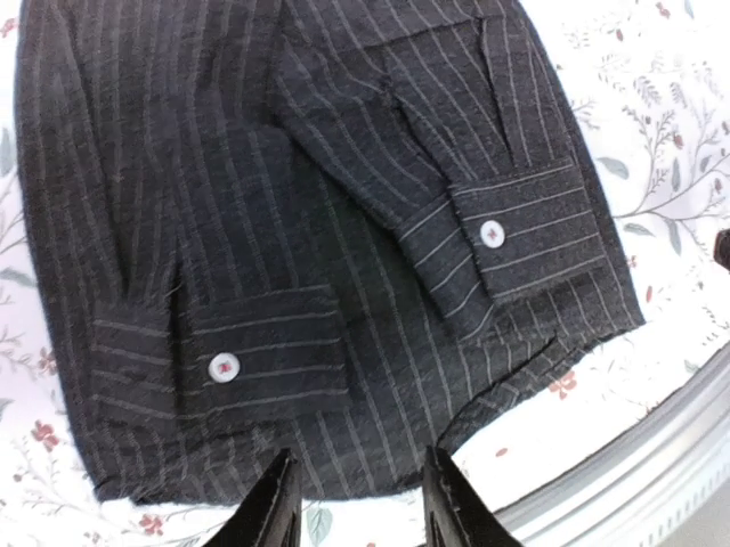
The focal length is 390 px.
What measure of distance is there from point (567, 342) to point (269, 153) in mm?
169

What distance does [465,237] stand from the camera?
0.154 m

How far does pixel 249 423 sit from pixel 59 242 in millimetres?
121

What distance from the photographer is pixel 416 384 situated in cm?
16.5

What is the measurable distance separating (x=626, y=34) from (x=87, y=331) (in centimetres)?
35.4

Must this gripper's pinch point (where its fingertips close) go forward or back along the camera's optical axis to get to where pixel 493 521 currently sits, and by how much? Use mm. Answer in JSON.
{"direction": "back", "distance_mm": 35}

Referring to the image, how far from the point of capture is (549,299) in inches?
6.64

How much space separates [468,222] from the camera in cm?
15.2

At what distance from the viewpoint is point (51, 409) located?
0.152 meters

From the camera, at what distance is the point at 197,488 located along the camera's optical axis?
14.7cm

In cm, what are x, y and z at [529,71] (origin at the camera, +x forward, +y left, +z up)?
(16.3, -8.3, 9.7)

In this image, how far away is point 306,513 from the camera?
0.170m

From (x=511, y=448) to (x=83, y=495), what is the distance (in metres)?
0.240

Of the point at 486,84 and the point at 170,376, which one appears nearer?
the point at 170,376

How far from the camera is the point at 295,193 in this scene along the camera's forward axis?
0.511ft

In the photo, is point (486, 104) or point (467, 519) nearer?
point (467, 519)

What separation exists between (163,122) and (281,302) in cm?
9.6

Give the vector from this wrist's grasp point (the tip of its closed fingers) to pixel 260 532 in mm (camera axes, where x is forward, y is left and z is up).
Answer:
(-36, 19, 4)

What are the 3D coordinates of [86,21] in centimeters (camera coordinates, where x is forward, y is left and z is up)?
(14.1, 14.6, 13.1)

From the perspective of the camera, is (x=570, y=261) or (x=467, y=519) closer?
(x=467, y=519)

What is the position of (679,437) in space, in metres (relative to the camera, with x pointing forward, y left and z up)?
(0.198, -0.231, -0.123)

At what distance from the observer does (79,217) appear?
0.145 metres

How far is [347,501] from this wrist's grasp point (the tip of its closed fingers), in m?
0.103

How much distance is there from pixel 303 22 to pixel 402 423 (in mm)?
187

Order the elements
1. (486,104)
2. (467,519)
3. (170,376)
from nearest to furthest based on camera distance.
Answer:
1. (467,519)
2. (170,376)
3. (486,104)

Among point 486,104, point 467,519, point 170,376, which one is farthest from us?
point 486,104

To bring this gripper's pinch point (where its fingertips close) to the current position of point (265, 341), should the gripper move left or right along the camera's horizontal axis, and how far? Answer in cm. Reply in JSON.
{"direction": "left", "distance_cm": 3.9}
